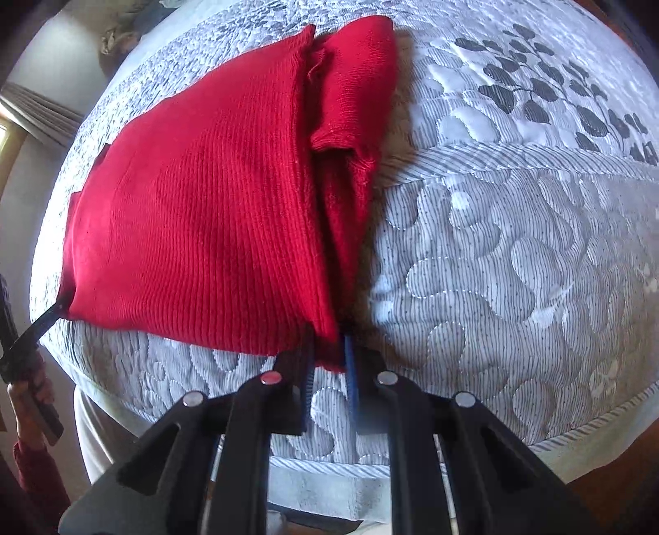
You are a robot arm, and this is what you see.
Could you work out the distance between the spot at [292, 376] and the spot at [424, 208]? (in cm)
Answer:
8.6 cm
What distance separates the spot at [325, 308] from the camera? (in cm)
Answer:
10.3 cm
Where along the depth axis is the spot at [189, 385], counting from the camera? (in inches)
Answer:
5.1 in
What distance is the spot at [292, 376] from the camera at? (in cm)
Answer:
7.9 cm
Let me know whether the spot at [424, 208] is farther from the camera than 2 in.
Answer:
Yes
